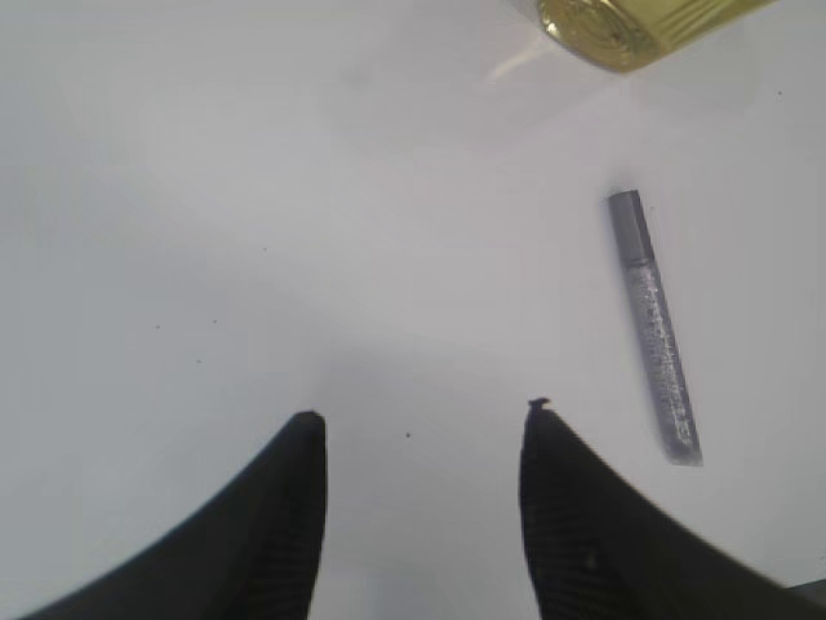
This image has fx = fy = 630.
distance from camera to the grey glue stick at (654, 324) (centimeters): 28.1
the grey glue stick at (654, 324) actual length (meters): 0.126
